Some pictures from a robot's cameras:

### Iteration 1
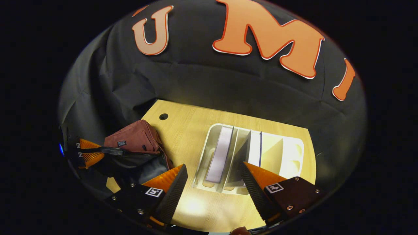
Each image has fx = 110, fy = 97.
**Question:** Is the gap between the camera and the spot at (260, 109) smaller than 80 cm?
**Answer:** Yes

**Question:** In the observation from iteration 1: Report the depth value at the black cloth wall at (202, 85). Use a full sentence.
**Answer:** The camera sees the black cloth wall at (202, 85) at a depth of 44.6 cm.

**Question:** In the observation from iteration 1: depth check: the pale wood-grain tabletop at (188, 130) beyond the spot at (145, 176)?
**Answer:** Yes


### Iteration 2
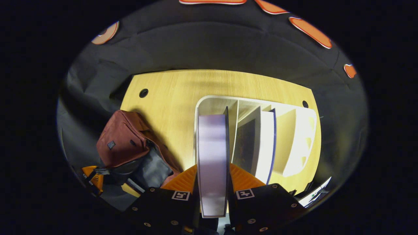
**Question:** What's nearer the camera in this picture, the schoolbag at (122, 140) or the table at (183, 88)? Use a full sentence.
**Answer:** Out of the schoolbag at (122, 140) and the table at (183, 88), closest to the camera is the schoolbag.

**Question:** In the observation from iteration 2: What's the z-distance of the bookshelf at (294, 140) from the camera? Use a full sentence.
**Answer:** Measured from the camera, the bookshelf at (294, 140) is 20.7 cm away.

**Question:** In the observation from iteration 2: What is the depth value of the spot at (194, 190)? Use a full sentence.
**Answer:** Relative to the camera, the spot at (194, 190) sits at a depth of 7.7 cm.


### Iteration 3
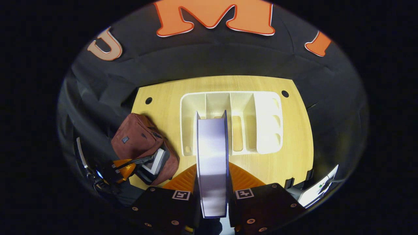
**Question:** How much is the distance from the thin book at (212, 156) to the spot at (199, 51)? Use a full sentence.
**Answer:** The distance separating the thin book at (212, 156) and the spot at (199, 51) is roughly 40.5 cm.

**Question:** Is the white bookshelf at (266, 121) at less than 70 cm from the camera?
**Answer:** Yes


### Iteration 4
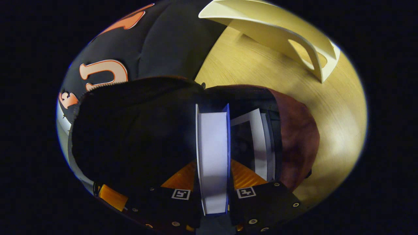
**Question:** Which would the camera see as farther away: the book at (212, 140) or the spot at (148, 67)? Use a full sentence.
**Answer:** When the book at (212, 140) and the spot at (148, 67) are compared by camera distance, the farther is the spot at (148, 67).


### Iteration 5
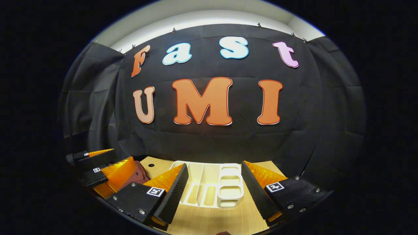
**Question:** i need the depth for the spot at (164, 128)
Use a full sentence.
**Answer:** The camera is separated from the spot at (164, 128) by 69.8 cm.

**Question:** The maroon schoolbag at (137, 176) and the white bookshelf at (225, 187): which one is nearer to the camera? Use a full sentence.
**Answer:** Comparing how far the maroon schoolbag at (137, 176) and the white bookshelf at (225, 187) are from the camera, the nearer is the white bookshelf.

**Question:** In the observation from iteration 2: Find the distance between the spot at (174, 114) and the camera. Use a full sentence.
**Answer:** The spot at (174, 114) sits 39.7 cm from the camera.

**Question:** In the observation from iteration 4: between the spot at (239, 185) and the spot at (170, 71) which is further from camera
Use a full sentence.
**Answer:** Looking at the spot at (239, 185) and the spot at (170, 71), the one further back is the spot at (170, 71).

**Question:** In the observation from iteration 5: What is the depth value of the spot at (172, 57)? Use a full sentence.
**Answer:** The camera sees the spot at (172, 57) at a depth of 57.8 cm.

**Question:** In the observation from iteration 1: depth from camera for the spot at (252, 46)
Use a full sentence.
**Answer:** The spot at (252, 46) is at a depth of 21.8 cm.

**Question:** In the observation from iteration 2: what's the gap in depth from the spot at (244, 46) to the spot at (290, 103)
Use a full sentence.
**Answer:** Subtracting the depth of the spot at (244, 46) from that of the spot at (290, 103) gives 17.4 cm.

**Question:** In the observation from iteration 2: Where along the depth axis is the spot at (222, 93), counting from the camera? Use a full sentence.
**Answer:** Seen from the camera, the spot at (222, 93) lies at a depth of 40.6 cm.

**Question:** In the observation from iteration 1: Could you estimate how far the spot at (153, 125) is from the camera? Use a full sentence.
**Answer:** From where the picture was taken, the spot at (153, 125) is about 52.9 cm away.

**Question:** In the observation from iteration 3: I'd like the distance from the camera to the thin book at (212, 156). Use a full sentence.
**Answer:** The depth of the thin book at (212, 156) is 10.1 cm.

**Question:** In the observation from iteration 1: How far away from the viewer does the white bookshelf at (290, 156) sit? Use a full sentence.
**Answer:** The picture puts the white bookshelf at (290, 156) at a depth of 25.0 cm.

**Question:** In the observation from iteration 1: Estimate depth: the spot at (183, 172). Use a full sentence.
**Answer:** Along the camera's viewing axis, the spot at (183, 172) is 12.7 cm out.

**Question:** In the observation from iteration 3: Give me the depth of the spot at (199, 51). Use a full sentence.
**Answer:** The spot at (199, 51) lies at roughly 32.1 cm from the camera.

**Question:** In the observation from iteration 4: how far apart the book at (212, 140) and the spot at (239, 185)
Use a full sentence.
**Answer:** Going straight from the book at (212, 140) to the spot at (239, 185) covers 5.8 cm.

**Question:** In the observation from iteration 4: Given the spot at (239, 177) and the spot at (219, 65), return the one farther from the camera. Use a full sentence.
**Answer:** Of the two, the spot at (239, 177) and the spot at (219, 65), the farther is the spot at (219, 65).

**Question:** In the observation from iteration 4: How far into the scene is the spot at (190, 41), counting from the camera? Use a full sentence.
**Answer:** The estimated depth of the spot at (190, 41) from the camera is 31.9 cm.

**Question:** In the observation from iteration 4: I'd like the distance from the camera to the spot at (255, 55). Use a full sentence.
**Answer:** The spot at (255, 55) lies at roughly 20.7 cm from the camera.

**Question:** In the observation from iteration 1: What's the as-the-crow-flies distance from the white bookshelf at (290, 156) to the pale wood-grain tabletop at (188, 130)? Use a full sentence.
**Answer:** The pale wood-grain tabletop at (188, 130) lies at a distance from the white bookshelf at (290, 156) of about 46.3 cm.

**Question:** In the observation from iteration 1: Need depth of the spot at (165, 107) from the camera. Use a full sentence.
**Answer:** The picture puts the spot at (165, 107) at a depth of 63.0 cm.

